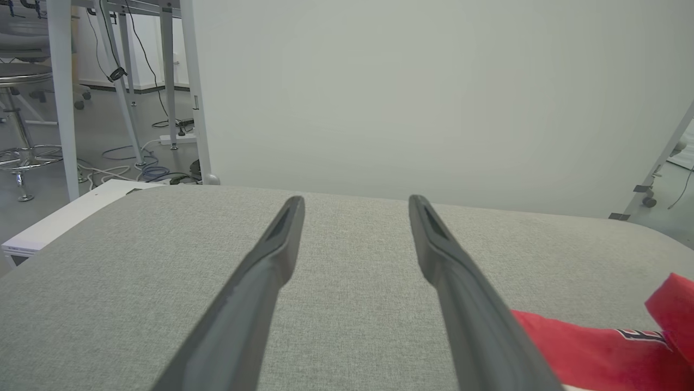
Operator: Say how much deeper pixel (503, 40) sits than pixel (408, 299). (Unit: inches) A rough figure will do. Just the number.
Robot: 10
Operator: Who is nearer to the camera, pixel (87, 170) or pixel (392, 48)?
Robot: pixel (392, 48)
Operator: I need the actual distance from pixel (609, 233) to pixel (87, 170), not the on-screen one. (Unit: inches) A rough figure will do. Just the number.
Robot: 74
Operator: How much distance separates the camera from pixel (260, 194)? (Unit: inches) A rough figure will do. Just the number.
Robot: 18
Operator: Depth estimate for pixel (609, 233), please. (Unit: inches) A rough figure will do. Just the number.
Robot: 19
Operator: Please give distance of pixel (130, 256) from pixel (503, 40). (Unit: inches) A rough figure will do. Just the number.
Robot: 29
